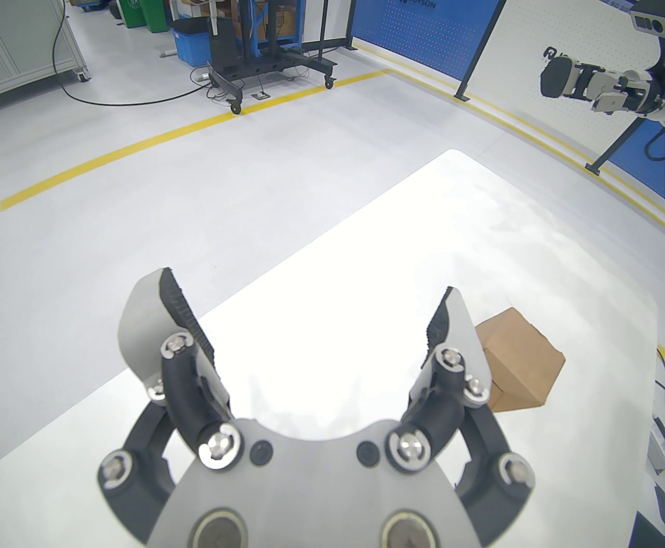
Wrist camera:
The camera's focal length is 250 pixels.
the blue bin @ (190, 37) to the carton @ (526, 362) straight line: 300 centimeters
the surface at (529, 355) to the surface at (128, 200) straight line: 156 centimeters
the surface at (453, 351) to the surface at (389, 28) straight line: 378 centimeters
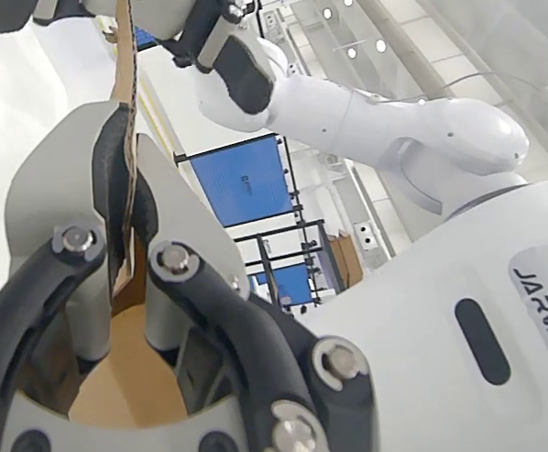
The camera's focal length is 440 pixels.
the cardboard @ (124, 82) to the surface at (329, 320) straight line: 46 centimeters
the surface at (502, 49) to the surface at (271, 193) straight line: 299 centimeters
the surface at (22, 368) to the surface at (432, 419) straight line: 44 centimeters
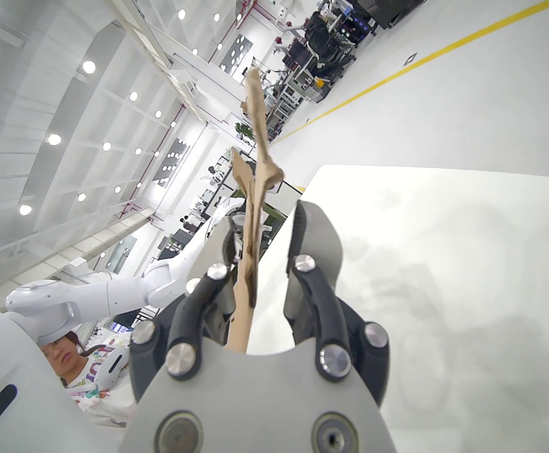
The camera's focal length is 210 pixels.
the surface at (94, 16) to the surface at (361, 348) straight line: 420 centimeters
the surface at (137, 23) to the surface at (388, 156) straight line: 374 centimeters
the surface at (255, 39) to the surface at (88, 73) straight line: 402 centimeters
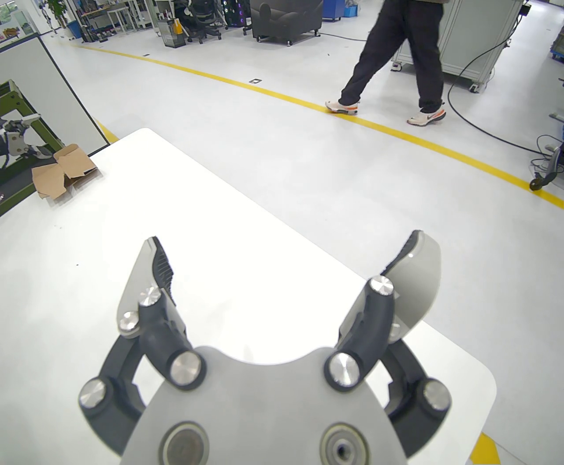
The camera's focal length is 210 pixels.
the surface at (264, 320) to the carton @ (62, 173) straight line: 63 centimeters
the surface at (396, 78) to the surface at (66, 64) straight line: 433 centimeters
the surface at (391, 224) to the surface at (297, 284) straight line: 95 centimeters
